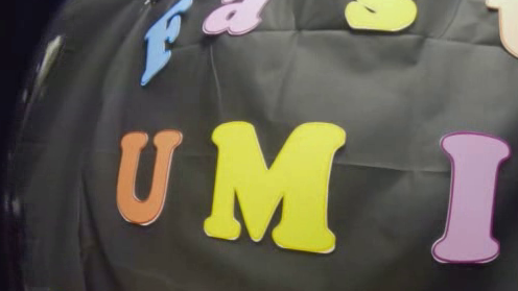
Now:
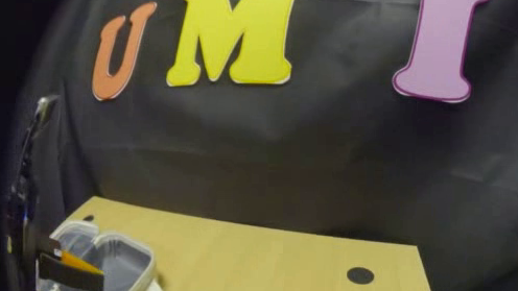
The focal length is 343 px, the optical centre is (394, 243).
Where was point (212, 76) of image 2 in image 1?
[254, 236]
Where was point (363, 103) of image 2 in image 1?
[407, 273]
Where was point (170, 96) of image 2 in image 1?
[209, 244]
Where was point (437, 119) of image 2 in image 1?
[470, 274]
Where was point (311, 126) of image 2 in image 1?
[355, 287]
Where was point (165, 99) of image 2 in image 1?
[203, 246]
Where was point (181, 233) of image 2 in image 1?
out of view
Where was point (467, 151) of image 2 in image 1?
out of view
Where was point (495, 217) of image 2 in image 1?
out of view
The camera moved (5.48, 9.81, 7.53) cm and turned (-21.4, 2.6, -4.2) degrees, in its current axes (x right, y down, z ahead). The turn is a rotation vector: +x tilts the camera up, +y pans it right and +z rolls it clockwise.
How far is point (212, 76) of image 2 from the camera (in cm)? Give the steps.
Same point in image 1: (254, 236)
Lens distortion: too large to triangulate
Depth: about 58.8 cm
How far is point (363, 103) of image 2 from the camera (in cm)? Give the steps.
Same point in image 1: (407, 273)
Lens distortion: too large to triangulate
Depth: about 65.6 cm
